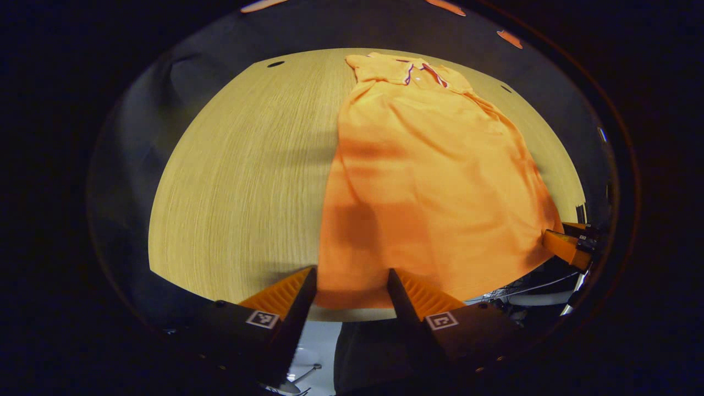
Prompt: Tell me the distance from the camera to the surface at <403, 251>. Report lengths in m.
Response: 0.131 m

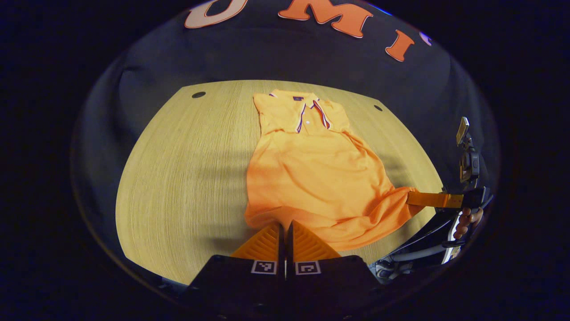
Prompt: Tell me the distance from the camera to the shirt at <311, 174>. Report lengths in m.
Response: 0.269 m

